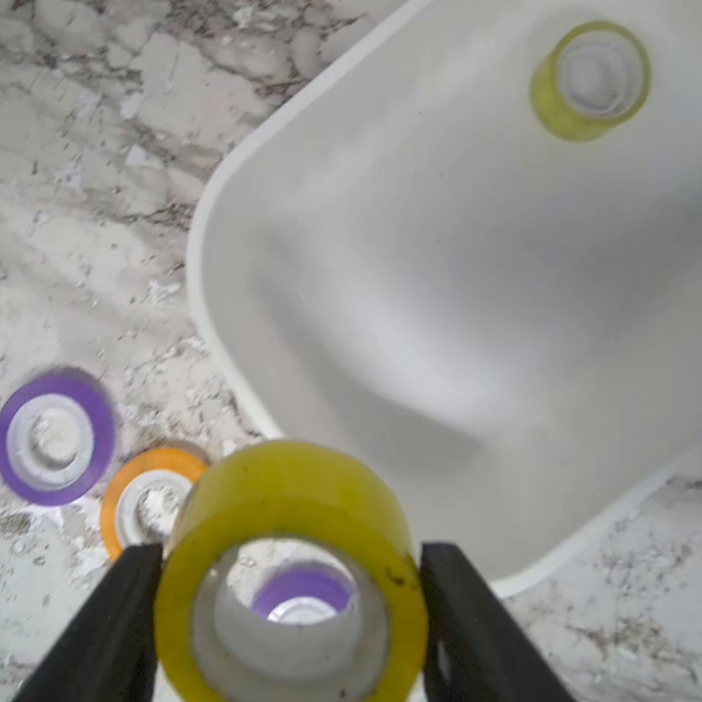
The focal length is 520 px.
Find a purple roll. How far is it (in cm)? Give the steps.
Position in the image: (68, 394)
Edges: (20, 389), (90, 488)
Apparent span = √((90 - 20)² + (488 - 389)²) = 121 px
True span ≈ 5.1 cm
Depth = focal length · true span / apparent span = 520 · 5.1 / 121 = 21.9 cm
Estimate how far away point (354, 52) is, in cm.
17.4
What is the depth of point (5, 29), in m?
0.246
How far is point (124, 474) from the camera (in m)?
0.229
